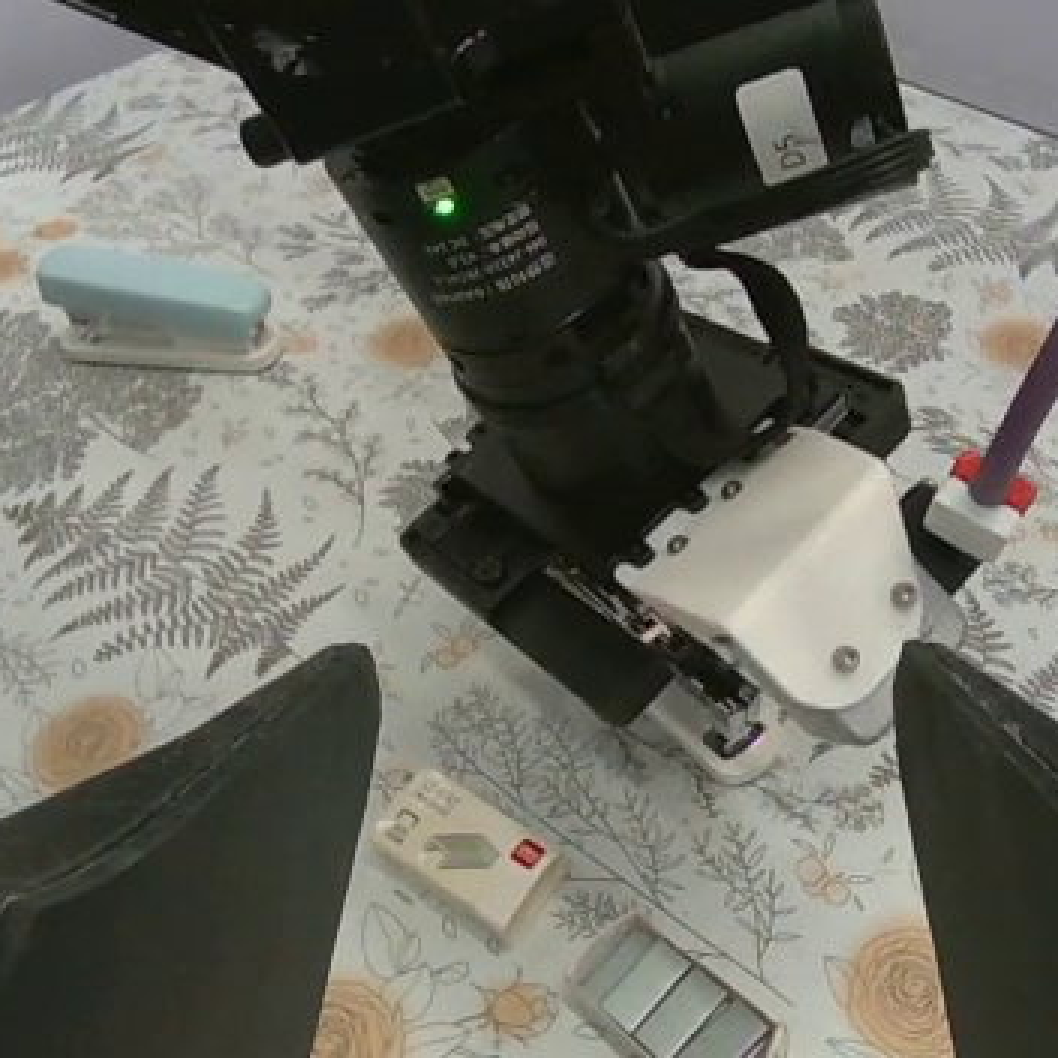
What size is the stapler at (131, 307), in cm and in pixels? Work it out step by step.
Real size ≈ 10.0 cm
Edge pixels: (47, 302), (266, 316)
Apparent size = √((266 − 47)² + (316 − 302)²) = 219 px
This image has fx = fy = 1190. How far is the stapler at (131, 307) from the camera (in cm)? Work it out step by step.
Distance = focal length × real size / apparent size = 1190 × 10.0 / 219 = 54.3 cm
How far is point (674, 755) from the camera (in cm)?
40.3
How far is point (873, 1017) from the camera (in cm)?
34.1
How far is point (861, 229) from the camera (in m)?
0.618
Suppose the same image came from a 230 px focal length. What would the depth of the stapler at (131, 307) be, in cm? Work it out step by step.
Distance = focal length × real size / apparent size = 230 × 10.0 / 219 = 10.5 cm
